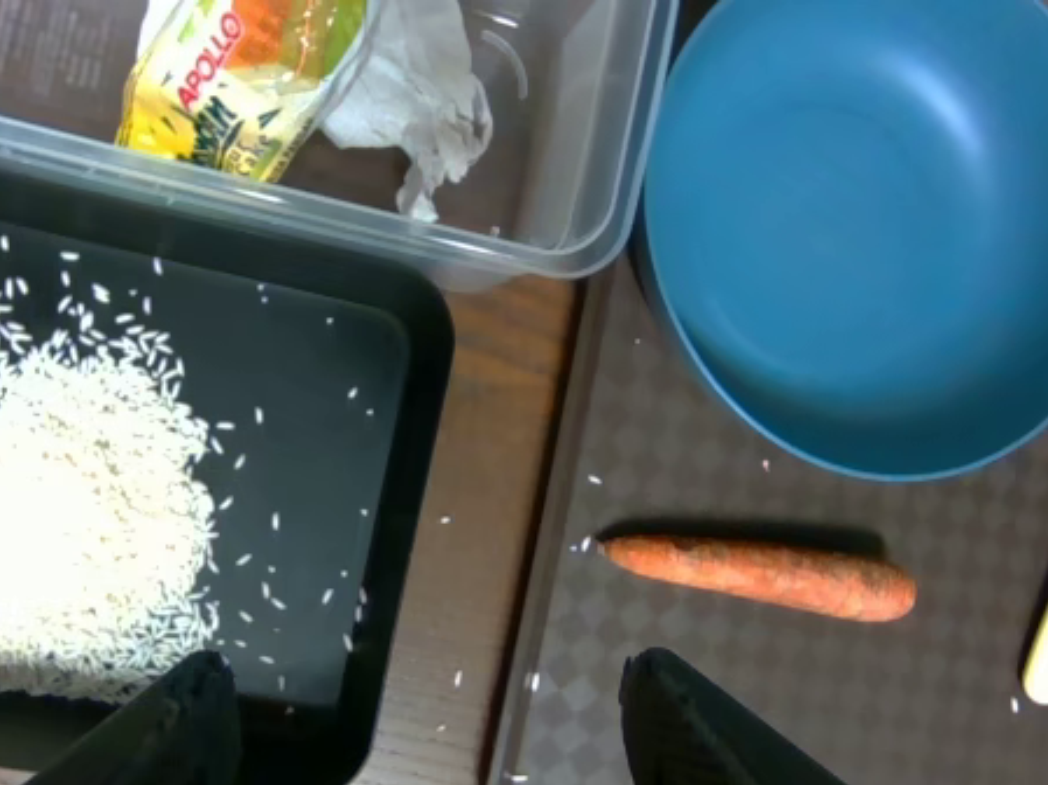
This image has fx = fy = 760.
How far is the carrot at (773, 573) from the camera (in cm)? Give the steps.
Physical size ≈ 12.7 cm
Endpoints: (600, 545), (913, 597)
Size in the image = √((913 - 600)² + (597 - 545)²) = 317 px
Depth = focal length · physical size / size in the image = 760 · 12.7 / 317 = 30.4 cm
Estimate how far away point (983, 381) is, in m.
0.31
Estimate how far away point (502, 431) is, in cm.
30.6
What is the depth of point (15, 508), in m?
0.27
